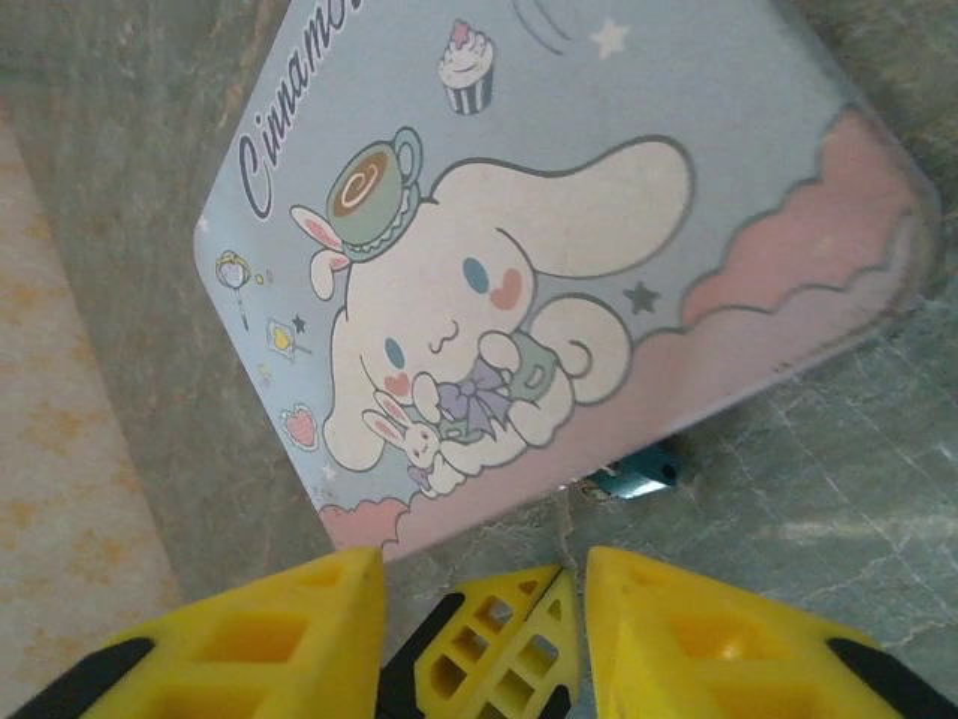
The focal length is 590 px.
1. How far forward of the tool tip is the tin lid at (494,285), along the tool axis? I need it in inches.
1.8 in.
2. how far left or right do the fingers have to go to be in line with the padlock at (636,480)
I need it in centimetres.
4.6 cm right.
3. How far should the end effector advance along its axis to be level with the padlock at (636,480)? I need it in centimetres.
7.6 cm.
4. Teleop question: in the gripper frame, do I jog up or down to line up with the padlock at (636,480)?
Down.
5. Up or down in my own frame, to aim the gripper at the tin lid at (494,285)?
Up.
